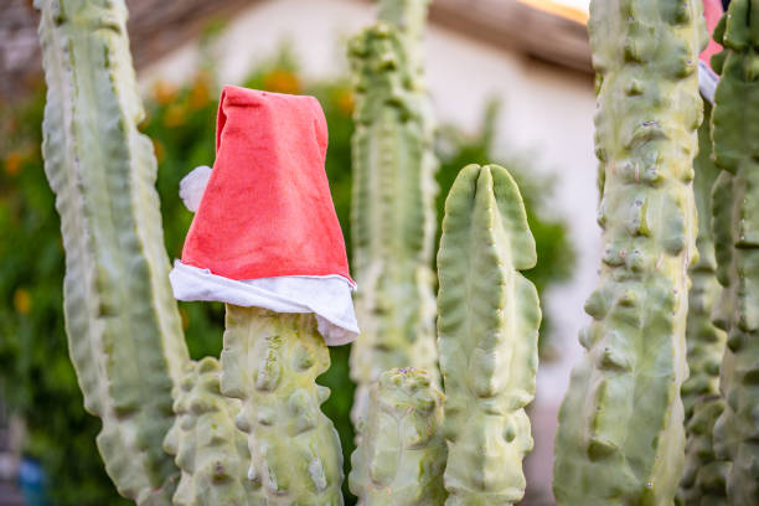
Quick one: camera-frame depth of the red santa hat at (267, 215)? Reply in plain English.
The distance from the camera to the red santa hat at (267, 215) is 5.4 feet.

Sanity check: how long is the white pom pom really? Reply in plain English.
Based on the photo, the length of the white pom pom is estimated at 0.2 feet.

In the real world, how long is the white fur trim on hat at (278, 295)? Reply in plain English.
In the real world, the longest dimension of the white fur trim on hat at (278, 295) is about 0.8 feet.

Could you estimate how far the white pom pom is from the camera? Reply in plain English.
The white pom pom is at a depth of 5.9 feet.

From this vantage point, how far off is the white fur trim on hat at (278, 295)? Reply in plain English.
The distance from the camera to the white fur trim on hat at (278, 295) is 5.3 feet.

